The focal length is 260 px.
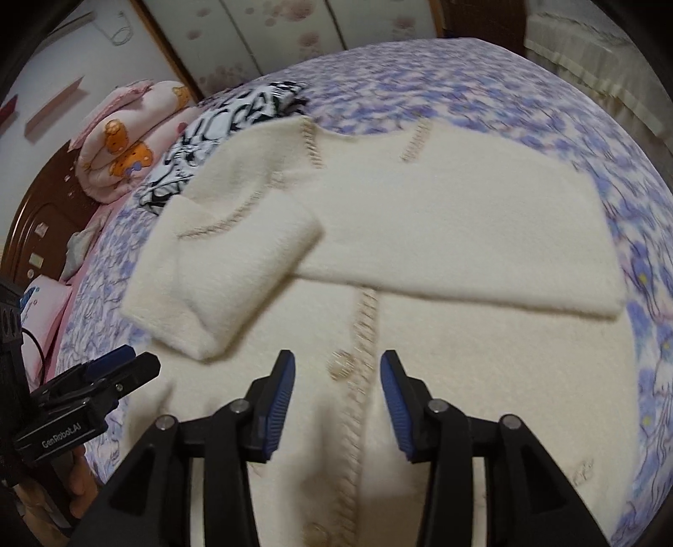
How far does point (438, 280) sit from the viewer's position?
0.20 metres

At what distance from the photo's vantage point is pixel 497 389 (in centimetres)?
14.4

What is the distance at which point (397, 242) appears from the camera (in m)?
0.22

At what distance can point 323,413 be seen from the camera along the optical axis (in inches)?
6.63

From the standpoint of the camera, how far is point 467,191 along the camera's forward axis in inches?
9.00

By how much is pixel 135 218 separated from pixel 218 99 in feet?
3.45

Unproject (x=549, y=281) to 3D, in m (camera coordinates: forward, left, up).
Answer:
(0.162, -0.177, 0.007)

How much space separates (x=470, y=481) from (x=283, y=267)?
221 mm

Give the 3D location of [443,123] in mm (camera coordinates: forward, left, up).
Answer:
(297, -156, 244)

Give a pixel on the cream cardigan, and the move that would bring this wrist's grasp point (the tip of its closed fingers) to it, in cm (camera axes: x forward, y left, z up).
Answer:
[442, 261], offset (7.4, -8.7, 6.0)

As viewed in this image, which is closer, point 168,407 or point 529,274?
point 529,274

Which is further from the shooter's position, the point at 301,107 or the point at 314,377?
the point at 301,107

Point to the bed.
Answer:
(484, 84)

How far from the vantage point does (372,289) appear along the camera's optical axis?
0.21 m

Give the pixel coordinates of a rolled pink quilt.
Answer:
(126, 143)

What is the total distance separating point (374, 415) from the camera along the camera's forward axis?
15.9 centimetres

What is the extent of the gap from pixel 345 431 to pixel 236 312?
13.7 centimetres

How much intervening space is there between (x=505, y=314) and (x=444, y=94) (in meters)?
0.44

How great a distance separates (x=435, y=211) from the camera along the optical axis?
0.23 m

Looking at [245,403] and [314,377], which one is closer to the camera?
[245,403]
